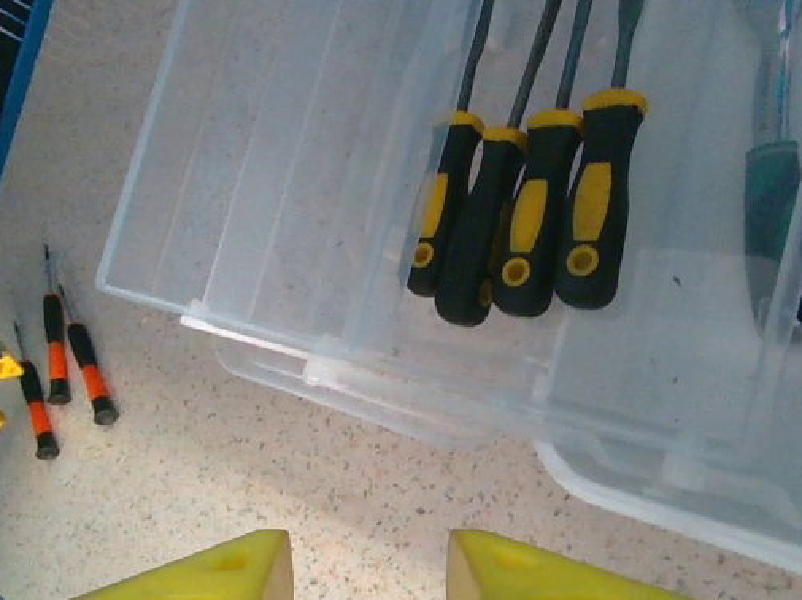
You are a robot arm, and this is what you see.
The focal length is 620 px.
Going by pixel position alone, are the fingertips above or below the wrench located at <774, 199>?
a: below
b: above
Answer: a
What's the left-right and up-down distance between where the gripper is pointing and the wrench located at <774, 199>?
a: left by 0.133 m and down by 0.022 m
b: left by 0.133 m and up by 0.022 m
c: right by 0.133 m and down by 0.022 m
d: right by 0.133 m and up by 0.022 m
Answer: d
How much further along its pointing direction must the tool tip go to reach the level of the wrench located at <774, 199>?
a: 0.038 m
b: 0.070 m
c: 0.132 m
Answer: c
